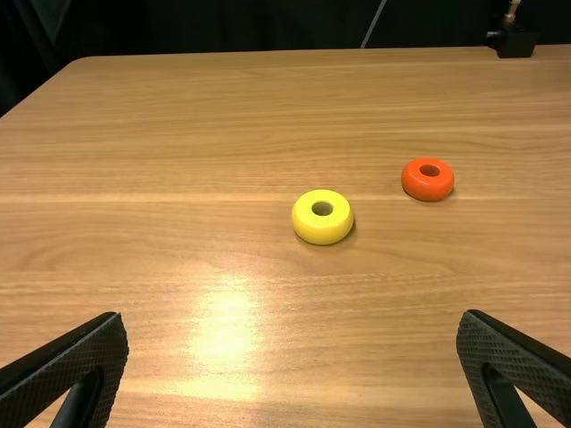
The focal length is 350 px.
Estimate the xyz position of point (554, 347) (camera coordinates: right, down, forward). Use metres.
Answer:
(0.160, 0.079, 0.206)

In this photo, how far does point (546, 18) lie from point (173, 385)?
81.2 cm

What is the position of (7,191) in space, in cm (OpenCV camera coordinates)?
(-26.9, -2.1, 34.0)

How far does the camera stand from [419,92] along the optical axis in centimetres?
44.3

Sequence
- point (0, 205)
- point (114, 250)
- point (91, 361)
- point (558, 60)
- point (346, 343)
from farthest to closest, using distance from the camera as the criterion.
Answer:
1. point (558, 60)
2. point (0, 205)
3. point (114, 250)
4. point (346, 343)
5. point (91, 361)

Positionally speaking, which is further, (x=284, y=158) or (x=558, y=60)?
(x=558, y=60)

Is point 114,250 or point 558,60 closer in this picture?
point 114,250

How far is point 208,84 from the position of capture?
48.7cm

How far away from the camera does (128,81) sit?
0.510 m

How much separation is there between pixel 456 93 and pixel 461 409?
376 mm

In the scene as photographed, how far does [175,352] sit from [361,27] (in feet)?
2.207

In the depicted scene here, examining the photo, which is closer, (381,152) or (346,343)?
(346,343)

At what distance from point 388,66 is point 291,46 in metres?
0.282

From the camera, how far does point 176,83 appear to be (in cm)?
49.6

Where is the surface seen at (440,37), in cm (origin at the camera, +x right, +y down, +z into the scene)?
(29.6, -33.9, 66.3)

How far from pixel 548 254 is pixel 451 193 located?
0.279ft

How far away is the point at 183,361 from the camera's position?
21.3 centimetres

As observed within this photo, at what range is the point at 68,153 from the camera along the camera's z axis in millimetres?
383

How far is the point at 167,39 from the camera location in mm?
734

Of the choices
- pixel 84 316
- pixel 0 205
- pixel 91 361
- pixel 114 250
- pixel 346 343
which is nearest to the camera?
pixel 91 361

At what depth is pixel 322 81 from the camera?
0.479 metres

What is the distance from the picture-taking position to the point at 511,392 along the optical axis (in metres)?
0.065

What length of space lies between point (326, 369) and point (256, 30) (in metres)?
0.682
